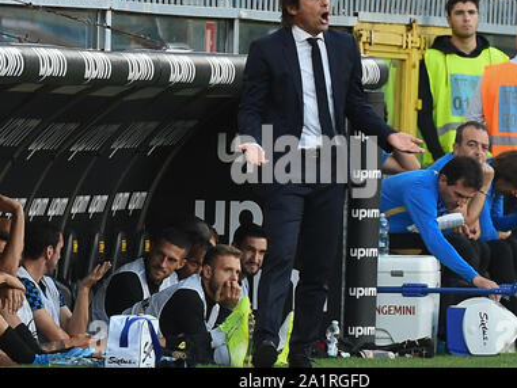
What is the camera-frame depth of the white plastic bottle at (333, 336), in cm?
1058.6
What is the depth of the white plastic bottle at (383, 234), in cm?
1150.0
